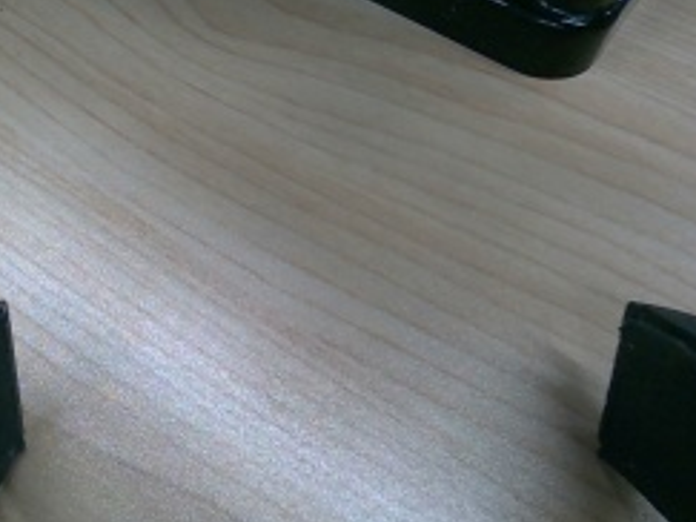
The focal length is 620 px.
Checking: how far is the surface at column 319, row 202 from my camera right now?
around 118 millimeters
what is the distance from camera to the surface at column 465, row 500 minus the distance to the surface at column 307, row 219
around -21 millimeters
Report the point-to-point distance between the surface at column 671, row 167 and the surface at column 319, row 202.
around 69 millimeters
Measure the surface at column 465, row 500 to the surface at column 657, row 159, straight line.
around 79 millimeters
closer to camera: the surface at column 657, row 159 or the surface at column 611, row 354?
the surface at column 611, row 354
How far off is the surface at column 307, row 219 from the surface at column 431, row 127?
around 34 millimeters
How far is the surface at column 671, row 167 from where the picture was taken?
around 131 millimeters
